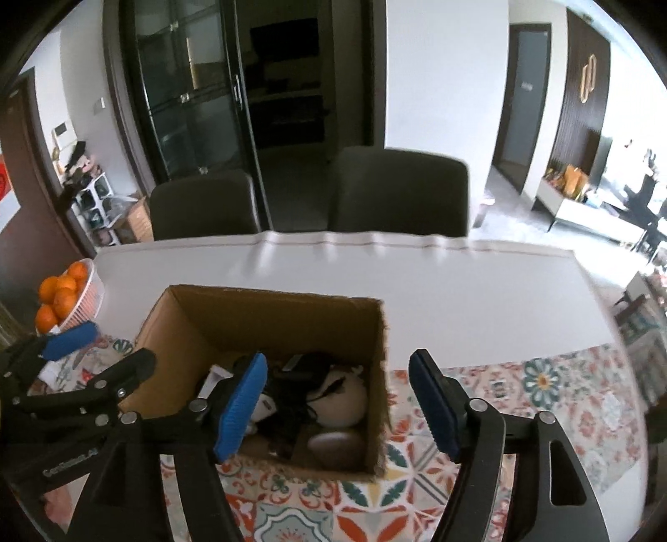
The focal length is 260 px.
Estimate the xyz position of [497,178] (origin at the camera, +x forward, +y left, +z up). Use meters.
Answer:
(2.470, -1.945, 1.314)

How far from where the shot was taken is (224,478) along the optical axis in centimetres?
23.4

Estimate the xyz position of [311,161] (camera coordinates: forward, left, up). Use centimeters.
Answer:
(258.4, 27.8, 137.5)

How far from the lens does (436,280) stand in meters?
0.437

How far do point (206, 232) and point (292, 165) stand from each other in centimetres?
227.2

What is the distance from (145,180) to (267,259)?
153.1 centimetres

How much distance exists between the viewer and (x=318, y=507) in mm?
215

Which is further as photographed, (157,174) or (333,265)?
(157,174)

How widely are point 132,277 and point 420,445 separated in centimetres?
68.0

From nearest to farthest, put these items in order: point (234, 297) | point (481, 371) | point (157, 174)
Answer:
1. point (234, 297)
2. point (481, 371)
3. point (157, 174)

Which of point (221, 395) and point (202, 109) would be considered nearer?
point (221, 395)

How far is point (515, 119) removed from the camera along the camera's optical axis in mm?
2142

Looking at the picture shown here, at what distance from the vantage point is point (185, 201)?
1.849ft

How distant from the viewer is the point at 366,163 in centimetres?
61.1

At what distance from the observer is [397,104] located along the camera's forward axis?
3.116ft

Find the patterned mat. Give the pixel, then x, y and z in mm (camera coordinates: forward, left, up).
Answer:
(514, 389), at (290, -261, -151)

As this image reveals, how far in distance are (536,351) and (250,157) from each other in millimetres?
1532

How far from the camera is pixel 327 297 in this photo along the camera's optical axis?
0.741 ft
